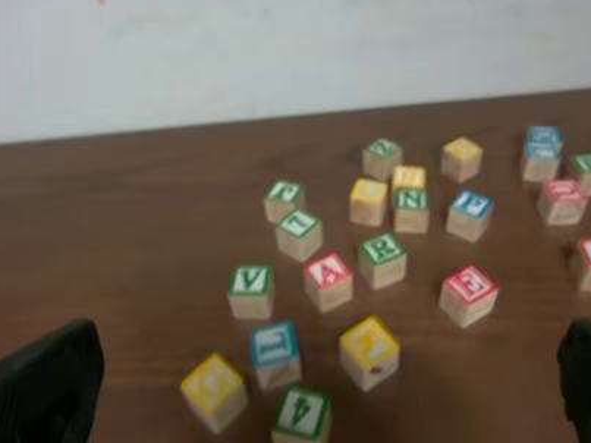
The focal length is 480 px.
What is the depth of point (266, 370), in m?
0.318
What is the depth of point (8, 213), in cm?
49.2
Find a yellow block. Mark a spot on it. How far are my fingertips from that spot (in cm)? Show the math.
Where the fingertips would meet: at (321, 348), depth ≈ 9.5 cm
Yellow block: at (370, 342), depth ≈ 32.6 cm
Forward = object depth - fingertip depth = 32.6 - 9.5 = 23.1 cm
Right of the fingertips ≈ 3.1 cm
Down from the fingertips ≈ 7.8 cm
Total distance = sqrt(forward^2 + right^2 + down^2) = sqrt(23.1^2 + 3.1^2 + 7.8^2) = 24.6 cm
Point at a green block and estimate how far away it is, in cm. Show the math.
Pixel: (301, 411)
Edge pixels: (280, 405), (325, 419)
Size in the image = sqrt((325 - 280)^2 + (419 - 405)^2) = 47 px
Physical size ≈ 2.9 cm
Depth = focal length * physical size / size in the image = 480 * 2.9 / 47 = 29.6 cm
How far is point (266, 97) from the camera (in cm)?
59.9
